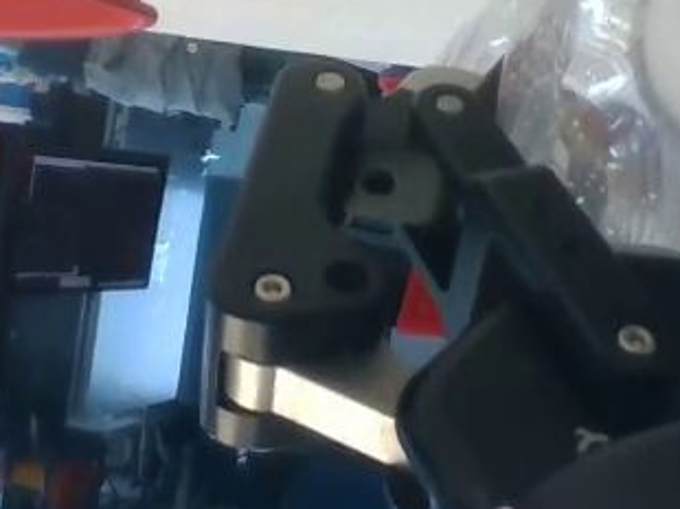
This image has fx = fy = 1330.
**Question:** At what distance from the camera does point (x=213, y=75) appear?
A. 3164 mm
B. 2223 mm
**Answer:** B.

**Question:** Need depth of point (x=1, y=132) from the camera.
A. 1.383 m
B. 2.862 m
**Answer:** B.

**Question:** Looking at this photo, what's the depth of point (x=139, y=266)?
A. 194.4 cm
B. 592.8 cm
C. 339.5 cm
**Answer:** C.

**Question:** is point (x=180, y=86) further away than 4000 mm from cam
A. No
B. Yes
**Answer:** A.

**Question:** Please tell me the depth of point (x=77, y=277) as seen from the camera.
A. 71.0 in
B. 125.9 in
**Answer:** B.

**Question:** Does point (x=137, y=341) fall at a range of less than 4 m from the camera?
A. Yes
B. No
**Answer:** B.

